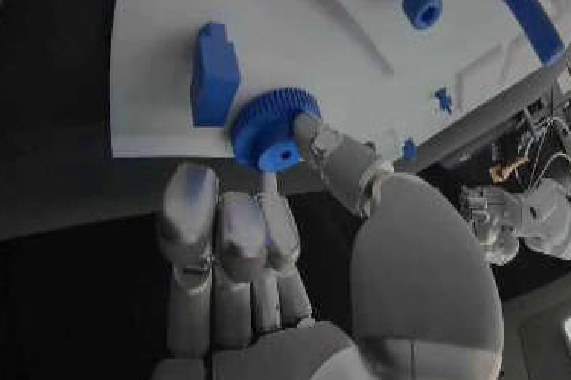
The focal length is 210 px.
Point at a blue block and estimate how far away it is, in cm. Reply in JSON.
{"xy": [215, 73], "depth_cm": 5.7}
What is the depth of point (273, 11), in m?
0.066
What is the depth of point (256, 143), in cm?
12.1
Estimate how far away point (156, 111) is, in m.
0.081
